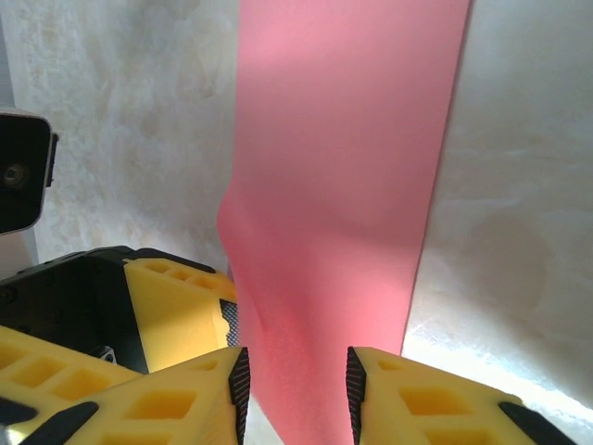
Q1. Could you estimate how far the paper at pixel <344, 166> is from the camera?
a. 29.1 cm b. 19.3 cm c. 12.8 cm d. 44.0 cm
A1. c

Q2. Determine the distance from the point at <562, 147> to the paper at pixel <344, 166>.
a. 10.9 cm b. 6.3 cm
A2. b

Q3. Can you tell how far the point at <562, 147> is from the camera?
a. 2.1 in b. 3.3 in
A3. b

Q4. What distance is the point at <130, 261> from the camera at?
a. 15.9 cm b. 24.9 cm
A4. a

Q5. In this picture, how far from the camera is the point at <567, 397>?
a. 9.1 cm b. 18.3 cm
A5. a

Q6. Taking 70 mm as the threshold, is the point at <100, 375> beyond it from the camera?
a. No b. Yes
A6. b

